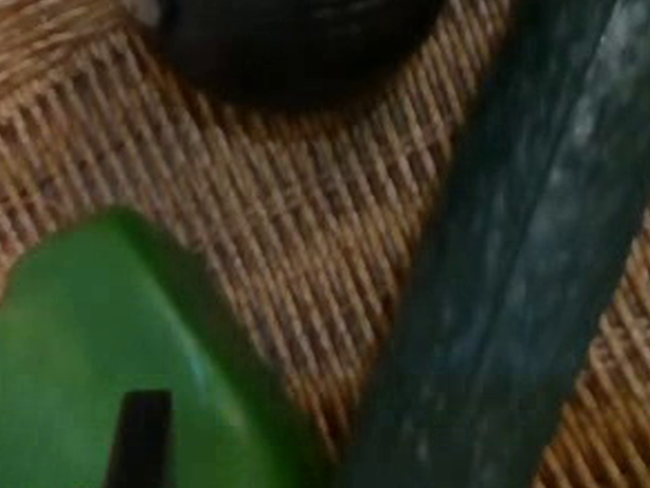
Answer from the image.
depth to point (x=597, y=110): 25.2 cm.
point (x=337, y=92)–point (x=386, y=319) distance: 5.9 cm.
point (x=38, y=226) depth from viewpoint: 33.1 cm.
lens-to-point (x=544, y=5) distance: 26.3 cm.
d(point (x=32, y=132), point (x=544, y=5)): 13.8 cm.
point (x=386, y=319) camera distance: 30.9 cm.
